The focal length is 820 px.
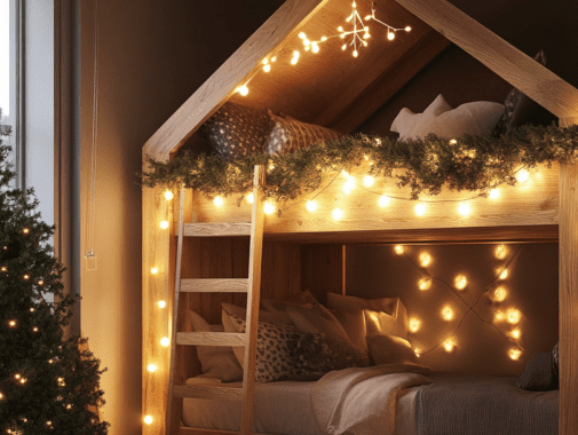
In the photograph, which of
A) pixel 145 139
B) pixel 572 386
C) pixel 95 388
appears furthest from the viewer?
pixel 145 139

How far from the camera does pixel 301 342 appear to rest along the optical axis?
12.8 ft

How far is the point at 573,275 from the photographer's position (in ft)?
9.80

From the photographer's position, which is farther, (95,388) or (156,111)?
(156,111)

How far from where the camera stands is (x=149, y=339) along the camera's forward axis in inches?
152

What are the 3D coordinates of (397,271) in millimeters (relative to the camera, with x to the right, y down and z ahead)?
(619, 309, 4614)

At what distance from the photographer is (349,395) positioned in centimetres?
349

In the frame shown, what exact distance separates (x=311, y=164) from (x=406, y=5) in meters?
0.76

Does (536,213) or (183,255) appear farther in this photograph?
(183,255)

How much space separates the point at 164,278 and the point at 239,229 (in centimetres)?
48

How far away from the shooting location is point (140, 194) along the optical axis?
13.4 feet

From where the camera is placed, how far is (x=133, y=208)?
405 cm

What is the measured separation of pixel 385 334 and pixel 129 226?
1.45 meters

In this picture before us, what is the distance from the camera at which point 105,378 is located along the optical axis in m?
3.83

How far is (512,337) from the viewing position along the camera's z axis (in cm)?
424

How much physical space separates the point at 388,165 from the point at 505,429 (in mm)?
1156

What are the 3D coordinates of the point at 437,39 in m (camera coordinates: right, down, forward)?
(0.79, -0.95, 4.34)

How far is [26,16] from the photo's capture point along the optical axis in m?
3.92

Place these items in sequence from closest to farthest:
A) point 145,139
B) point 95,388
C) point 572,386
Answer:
point 572,386, point 95,388, point 145,139

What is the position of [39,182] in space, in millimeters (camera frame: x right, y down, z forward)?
(-1144, -159, 3825)

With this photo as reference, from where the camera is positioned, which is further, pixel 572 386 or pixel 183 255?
pixel 183 255

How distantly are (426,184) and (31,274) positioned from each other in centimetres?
161

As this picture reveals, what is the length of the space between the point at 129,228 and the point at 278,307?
0.87 meters
